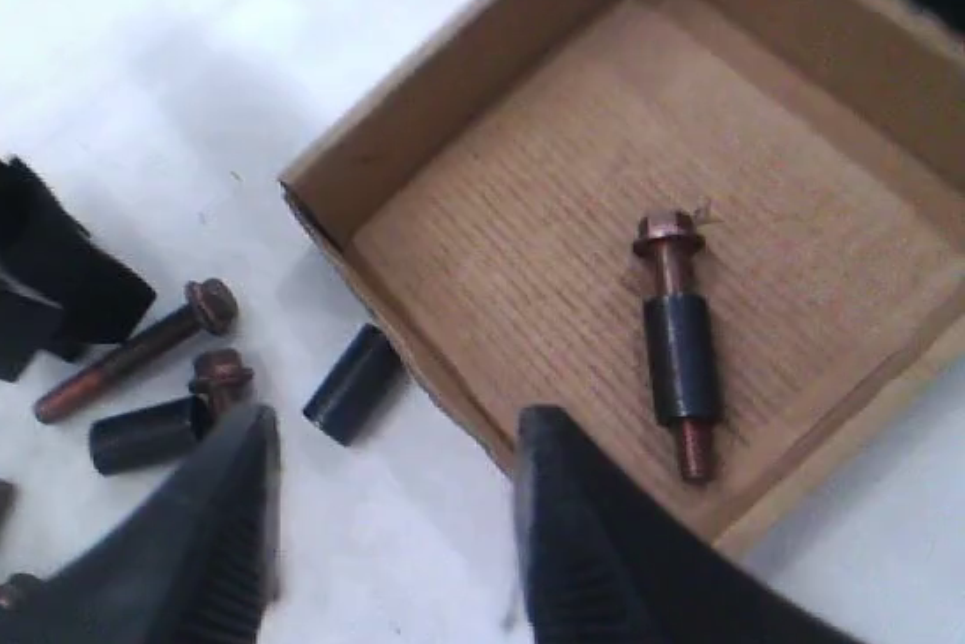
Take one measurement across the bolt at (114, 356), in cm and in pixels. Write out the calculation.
Physical span ≈ 7.0 cm
Endpoints: (46, 393), (231, 294)
Span in pixels = √((231 - 46)² + (393 - 294)²) = 210 px
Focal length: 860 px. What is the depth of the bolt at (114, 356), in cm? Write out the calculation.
Depth = focal length × physical span / span in pixels = 860 × 7.0 / 210 = 28.7 cm
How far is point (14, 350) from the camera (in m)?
0.220
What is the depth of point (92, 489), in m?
0.283
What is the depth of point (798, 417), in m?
0.244
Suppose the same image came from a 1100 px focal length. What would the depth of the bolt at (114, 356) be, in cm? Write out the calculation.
Depth = focal length × physical span / span in pixels = 1100 × 7.0 / 210 = 36.7 cm
